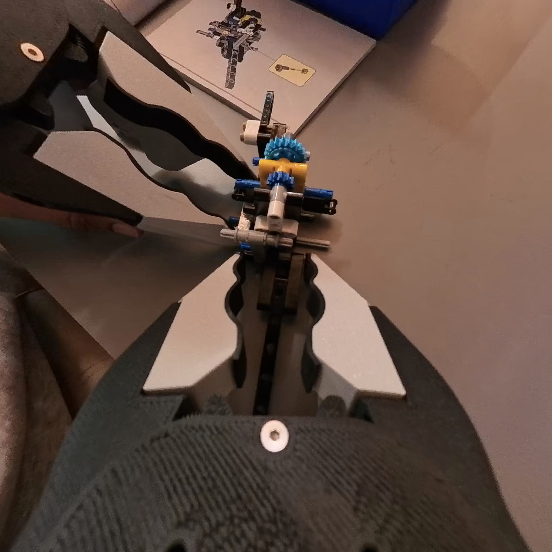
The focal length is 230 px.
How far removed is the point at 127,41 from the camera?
111 millimetres

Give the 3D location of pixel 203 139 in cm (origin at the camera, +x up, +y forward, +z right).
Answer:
(7.8, 13.3, -4.1)

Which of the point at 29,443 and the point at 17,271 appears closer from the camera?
the point at 29,443

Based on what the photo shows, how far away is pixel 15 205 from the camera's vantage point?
115mm

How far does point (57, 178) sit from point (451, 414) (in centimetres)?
15.4

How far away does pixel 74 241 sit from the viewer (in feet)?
0.549

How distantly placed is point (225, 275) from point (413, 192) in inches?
5.96

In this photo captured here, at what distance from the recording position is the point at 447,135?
0.181 metres

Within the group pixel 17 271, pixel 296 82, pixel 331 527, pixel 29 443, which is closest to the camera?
pixel 331 527

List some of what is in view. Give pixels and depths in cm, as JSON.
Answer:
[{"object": "blue box", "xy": [373, 15], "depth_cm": 19.3}, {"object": "assembly", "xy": [282, 168], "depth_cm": 11.3}]

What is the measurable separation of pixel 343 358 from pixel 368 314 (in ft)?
0.079

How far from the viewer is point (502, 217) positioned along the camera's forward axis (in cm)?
16.3

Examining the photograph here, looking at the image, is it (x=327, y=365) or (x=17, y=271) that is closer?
(x=327, y=365)

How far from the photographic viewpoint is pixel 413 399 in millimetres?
61

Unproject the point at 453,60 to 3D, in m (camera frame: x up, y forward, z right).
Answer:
(0.185, 0.198, 0.152)

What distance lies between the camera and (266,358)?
139 millimetres

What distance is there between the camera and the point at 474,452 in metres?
0.051

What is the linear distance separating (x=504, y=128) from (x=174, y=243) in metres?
0.267
